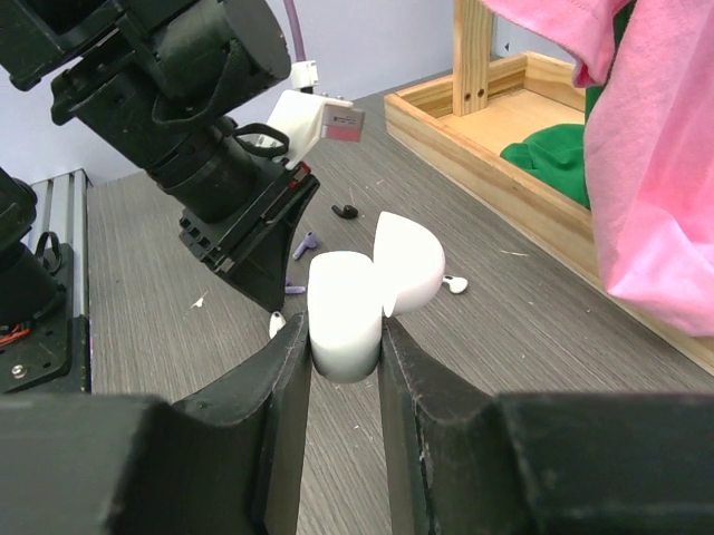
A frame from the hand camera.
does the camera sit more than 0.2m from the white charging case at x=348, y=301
No.
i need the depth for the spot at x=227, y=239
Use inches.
~11.2in.
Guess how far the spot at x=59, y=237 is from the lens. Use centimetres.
~51.5cm.
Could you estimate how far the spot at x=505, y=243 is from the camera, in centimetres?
~40.7cm.
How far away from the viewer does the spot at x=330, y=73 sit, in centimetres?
~72.0cm.
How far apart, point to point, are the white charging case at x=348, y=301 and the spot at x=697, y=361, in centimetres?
~29.7cm.
